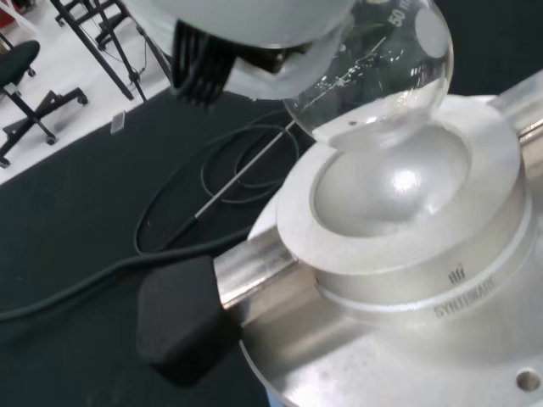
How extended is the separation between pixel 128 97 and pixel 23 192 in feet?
8.08

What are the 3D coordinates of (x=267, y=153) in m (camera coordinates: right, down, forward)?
(-0.006, -0.045, 0.457)

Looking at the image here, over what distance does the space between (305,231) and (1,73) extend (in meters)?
3.19

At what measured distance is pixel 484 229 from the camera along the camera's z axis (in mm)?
136

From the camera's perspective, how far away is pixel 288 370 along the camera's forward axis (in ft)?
0.54

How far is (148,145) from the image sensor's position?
1.926 feet

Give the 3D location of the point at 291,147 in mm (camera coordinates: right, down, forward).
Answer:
(15, -49, 446)

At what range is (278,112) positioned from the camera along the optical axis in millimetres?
500

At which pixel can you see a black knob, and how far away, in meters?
(182, 318), 0.169 meters

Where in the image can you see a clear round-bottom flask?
(383, 76)

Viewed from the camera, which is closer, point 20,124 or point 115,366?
point 115,366

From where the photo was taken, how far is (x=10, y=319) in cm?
46.2

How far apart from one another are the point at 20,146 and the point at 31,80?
96.7 centimetres

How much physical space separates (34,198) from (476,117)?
22.90 inches

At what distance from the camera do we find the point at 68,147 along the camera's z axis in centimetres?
69.6

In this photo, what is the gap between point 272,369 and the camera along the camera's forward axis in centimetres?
16.9

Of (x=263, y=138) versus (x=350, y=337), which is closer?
(x=350, y=337)

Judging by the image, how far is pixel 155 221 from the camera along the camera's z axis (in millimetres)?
466

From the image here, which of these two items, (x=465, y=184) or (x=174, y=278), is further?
(x=174, y=278)
